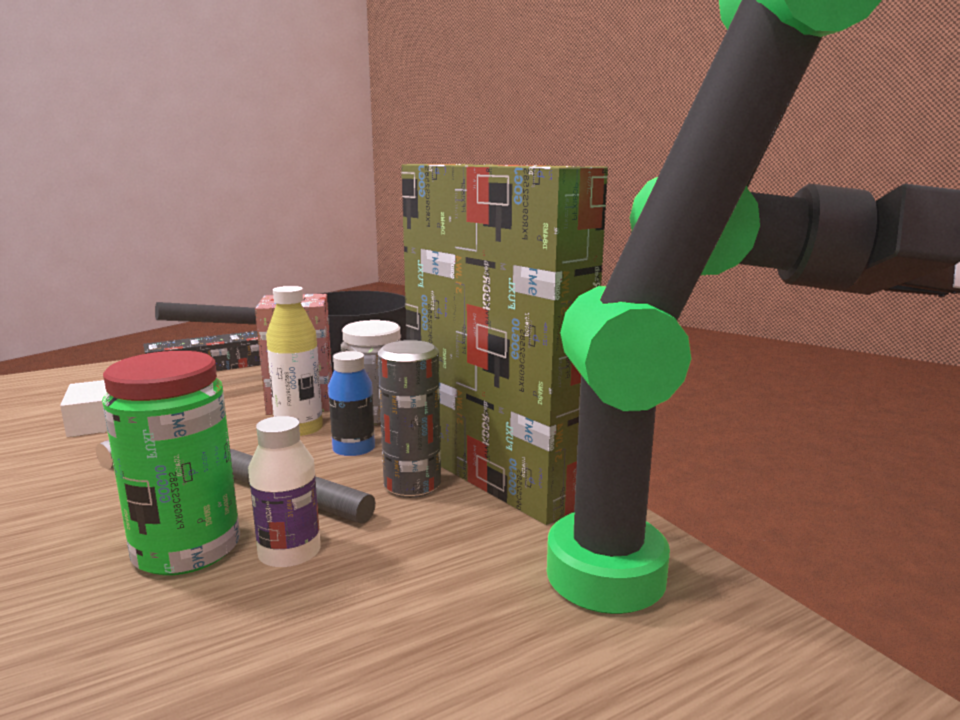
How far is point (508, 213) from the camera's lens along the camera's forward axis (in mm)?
514

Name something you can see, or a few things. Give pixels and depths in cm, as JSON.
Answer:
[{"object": "can", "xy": [410, 417], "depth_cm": 56.8}]

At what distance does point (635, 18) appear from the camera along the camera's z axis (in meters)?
3.514

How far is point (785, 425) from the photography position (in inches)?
93.54

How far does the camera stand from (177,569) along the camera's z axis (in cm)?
47.8

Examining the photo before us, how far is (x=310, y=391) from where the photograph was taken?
2.361 feet

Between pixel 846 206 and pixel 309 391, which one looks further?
pixel 309 391

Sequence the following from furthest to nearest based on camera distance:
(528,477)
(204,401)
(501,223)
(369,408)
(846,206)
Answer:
(369,408) > (528,477) > (501,223) > (204,401) > (846,206)

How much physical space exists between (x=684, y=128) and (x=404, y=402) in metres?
0.306

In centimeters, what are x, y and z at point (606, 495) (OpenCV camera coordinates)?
(8.3, 8.9, 43.6)

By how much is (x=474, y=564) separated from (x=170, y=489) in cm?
22.3

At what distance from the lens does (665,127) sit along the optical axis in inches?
140.12

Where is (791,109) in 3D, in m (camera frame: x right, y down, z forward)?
(1.501, -1.207, 3.198)

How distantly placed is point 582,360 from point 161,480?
11.73 inches

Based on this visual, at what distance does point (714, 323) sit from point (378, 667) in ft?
11.654

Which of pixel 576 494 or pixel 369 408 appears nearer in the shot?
pixel 576 494

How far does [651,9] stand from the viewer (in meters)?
3.457

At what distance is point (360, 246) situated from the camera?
15.894 ft
